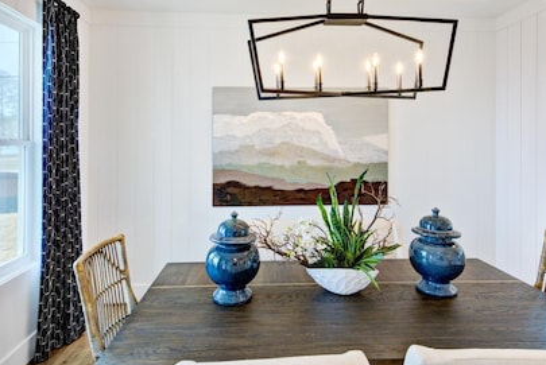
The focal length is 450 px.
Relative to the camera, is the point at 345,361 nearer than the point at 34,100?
Yes

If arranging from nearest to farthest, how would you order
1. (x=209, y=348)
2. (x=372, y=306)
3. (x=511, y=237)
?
(x=209, y=348)
(x=372, y=306)
(x=511, y=237)

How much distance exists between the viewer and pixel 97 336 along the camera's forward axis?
1793 mm

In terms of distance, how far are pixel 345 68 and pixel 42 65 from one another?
2.40 m

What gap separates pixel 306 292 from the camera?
2.09 meters

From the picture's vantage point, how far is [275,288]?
7.03ft

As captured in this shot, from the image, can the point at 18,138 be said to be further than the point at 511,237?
No

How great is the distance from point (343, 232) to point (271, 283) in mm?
481

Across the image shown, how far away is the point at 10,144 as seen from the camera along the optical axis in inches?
107

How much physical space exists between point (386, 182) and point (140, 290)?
92.2 inches

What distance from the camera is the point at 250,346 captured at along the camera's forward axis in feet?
5.07

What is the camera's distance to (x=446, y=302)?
6.43 feet

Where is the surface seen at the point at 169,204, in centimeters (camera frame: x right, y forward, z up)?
(-90, 397, -18)

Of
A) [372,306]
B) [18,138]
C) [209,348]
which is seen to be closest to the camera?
[209,348]

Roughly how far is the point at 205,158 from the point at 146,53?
3.42 feet

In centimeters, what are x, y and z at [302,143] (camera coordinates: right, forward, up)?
(26, 393, 35)

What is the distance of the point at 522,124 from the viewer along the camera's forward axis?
3.69 meters

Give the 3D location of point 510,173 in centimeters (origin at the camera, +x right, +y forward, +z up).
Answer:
(205, 389, 9)

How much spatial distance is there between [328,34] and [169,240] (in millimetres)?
2280

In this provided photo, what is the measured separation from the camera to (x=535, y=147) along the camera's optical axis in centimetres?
353

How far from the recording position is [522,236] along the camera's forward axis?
375cm

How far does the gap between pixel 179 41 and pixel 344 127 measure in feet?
5.31

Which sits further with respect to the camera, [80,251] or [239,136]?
[239,136]
